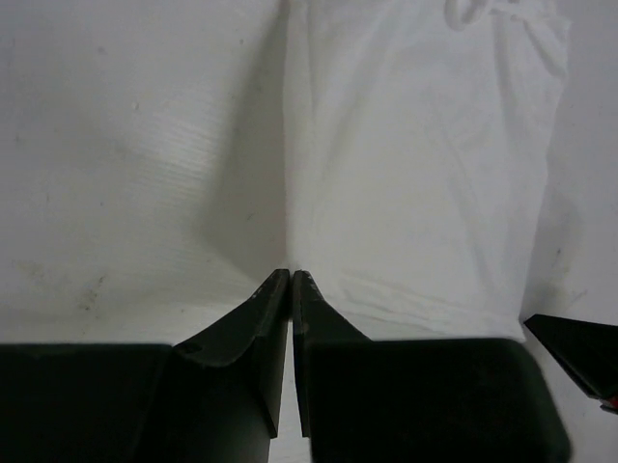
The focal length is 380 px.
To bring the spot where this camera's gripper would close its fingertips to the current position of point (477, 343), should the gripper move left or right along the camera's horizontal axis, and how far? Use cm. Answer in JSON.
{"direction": "right", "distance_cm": 2.1}

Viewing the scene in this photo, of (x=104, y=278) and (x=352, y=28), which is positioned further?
(x=352, y=28)

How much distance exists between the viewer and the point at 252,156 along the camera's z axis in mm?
200

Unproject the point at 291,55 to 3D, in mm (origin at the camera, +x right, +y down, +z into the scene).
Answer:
(-6, -101, 208)

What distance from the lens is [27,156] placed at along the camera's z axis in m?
0.15

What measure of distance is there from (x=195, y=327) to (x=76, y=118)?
0.11 m

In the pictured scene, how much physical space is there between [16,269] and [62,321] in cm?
2.7

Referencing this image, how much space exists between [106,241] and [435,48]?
255 mm

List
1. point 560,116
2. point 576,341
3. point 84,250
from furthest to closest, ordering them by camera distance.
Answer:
point 560,116, point 576,341, point 84,250

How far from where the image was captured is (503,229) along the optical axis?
13.56 inches

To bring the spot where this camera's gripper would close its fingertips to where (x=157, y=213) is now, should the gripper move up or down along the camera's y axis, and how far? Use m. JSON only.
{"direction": "up", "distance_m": 0.027}

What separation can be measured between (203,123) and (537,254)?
361 millimetres

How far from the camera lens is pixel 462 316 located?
0.32m

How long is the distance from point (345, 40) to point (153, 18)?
112 mm

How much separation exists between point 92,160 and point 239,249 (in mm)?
80

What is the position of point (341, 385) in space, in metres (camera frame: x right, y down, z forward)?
(0.003, 0.012, 0.031)

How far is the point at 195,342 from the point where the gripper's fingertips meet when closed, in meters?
0.07

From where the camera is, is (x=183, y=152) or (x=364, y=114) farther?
(x=364, y=114)

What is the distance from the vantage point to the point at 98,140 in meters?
0.16

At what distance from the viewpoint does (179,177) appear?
0.18m

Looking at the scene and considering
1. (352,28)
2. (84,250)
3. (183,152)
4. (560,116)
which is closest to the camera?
(84,250)

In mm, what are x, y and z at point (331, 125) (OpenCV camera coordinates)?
(18, -68, 229)

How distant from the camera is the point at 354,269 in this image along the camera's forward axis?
0.24m

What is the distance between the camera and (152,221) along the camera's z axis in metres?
0.17

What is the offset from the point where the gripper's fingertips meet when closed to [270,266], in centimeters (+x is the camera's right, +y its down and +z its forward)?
(-1.3, 0.0, 6.1)

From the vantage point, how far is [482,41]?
306 mm

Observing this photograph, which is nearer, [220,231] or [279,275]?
[279,275]
